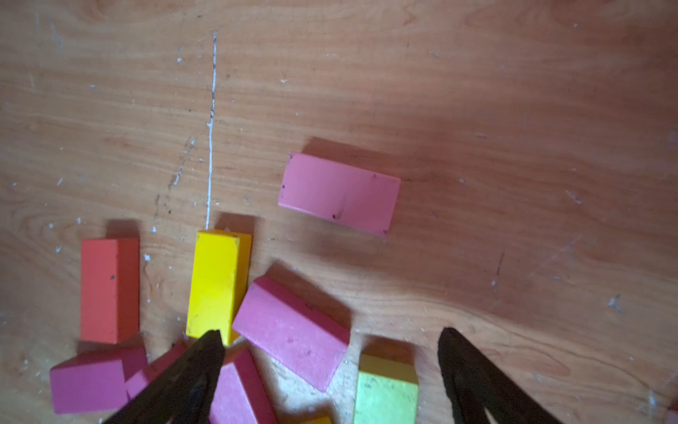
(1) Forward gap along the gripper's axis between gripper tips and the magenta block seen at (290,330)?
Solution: 2.3 cm.
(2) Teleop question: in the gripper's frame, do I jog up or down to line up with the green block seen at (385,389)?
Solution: Down.
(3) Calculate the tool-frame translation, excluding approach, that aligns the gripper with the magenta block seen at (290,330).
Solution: 2.3 cm to the left, 2.3 cm down.
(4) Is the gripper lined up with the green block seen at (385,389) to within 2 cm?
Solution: No.
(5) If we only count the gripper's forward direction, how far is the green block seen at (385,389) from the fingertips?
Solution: 0.6 cm.
